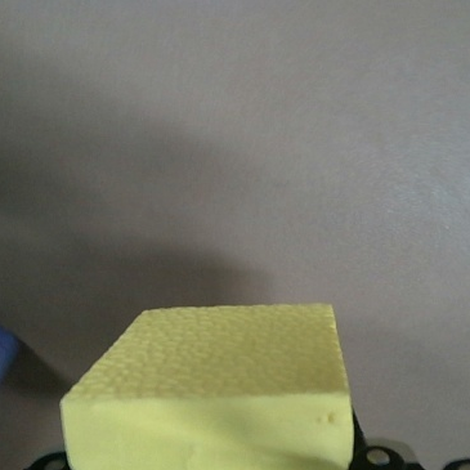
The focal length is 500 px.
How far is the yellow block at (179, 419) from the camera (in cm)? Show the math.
Physical size ≈ 6.0 cm
Endpoints: (62, 419), (350, 419)
Size in the image = 350 − 62 = 288 px
Depth = focal length × physical size / size in the image = 500 × 6.0 / 288 = 10.4 cm
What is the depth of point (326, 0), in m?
0.199
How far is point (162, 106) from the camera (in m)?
0.203
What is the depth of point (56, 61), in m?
0.200
